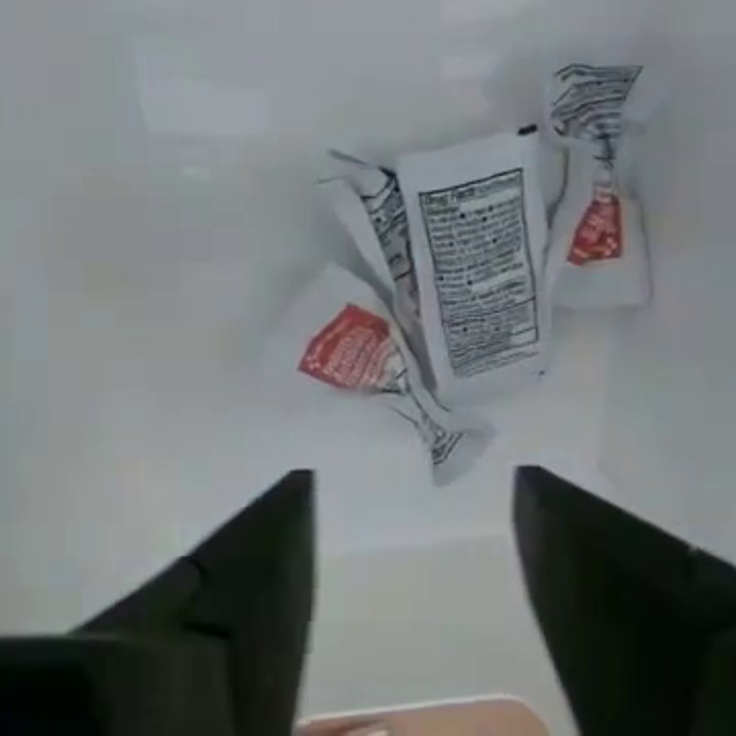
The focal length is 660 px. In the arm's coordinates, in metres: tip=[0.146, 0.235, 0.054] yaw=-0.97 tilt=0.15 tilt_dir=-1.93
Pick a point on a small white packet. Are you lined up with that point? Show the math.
Small white packet: at (336, 346)
Spot straight below the gripper: (376, 365)
Error right in the picture ≈ -0.009 m
Error up in the picture ≈ 0.005 m
Picture right, in the arm's axes = (cos(yaw), sin(yaw)) = (cos(-0.97), sin(-0.97)) = (0.565, -0.825)
Picture up, in the arm's axes = (-sin(yaw), cos(yaw)) = (0.825, 0.565)
Move = error right × picture right + error up × picture up = -0.009 × (0.565, -0.825) + 0.005 × (0.825, 0.565) = (-0.001, 0.010) m
New position = tip + move = (0.146, 0.235) + (-0.001, 0.010) = (0.145, 0.245) m
Distance to move = √((-0.001)² + 0.010²) = 0.010 m
Lined up (within 0.02 m)? 0.010 < 0.02, so yes
